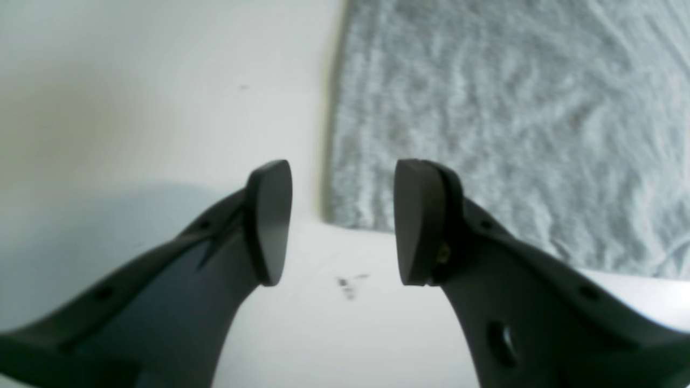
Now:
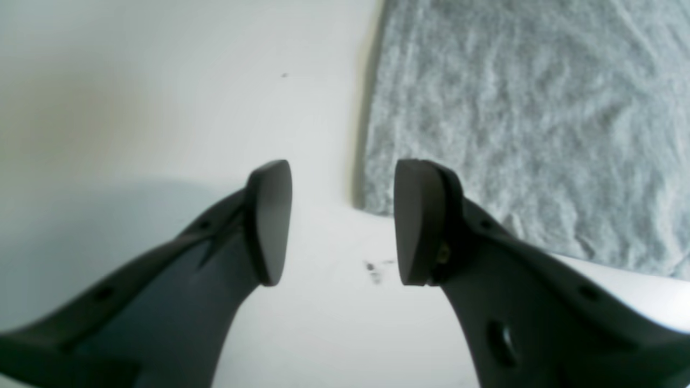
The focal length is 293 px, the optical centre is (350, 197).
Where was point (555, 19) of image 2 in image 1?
[521, 20]
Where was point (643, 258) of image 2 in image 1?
[622, 259]
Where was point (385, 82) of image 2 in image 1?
[350, 91]
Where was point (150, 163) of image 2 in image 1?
[102, 186]
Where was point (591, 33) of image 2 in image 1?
[560, 33]
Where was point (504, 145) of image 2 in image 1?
[475, 150]
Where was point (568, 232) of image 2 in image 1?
[543, 236]
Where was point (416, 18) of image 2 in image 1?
[379, 23]
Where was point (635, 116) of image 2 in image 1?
[608, 114]
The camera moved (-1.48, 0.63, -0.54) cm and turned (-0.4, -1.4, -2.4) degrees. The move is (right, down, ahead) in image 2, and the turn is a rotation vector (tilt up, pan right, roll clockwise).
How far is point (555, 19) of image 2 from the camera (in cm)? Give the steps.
In image 1: (521, 20)
Lens distortion: small
With the camera's turn undone = (521, 20) rotated by (0.4, 1.4, 2.4) degrees = (539, 22)
Shift in x = 539 − 555 = -16 px
Pixels from centre = 539 − 350 = 189 px
Depth = (focal length × move right − pixels from centre × move ahead) / shift = (293 × (-1.48) − 189 × (-0.54)) / (-16) = (-433.64 − (-102.06)) / (-16) = -331.58 / (-16) = 20.7 cm
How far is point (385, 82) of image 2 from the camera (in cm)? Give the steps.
In image 1: (350, 91)
Lens distortion: small
With the camera's turn undone = (350, 91) rotated by (0.4, 1.4, 2.4) degrees = (362, 89)
Shift in x = 362 − 385 = -23 px
Pixels from centre = 362 − 350 = 12 px
Depth = (focal length × move right − pixels from centre × move ahead) / shift = (293 × (-1.48) − 12 × (-0.54)) / (-23) = (-433.64 − (-6.48)) / (-23) = -427.16 / (-23) = 18.6 cm
